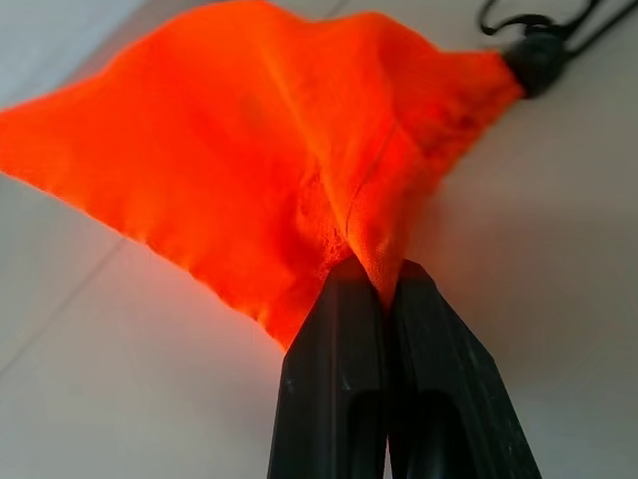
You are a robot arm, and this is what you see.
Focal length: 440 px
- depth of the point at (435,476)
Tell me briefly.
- Roughly 0.061m from the viewpoint.
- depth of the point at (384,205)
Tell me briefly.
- Roughly 0.084m from the viewpoint.
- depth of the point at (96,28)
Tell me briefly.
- Roughly 0.279m from the viewpoint.
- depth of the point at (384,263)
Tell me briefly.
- Roughly 0.078m from the viewpoint.
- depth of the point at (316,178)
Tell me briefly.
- Roughly 0.105m from the viewpoint.
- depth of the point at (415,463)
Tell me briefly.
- Roughly 0.065m from the viewpoint.
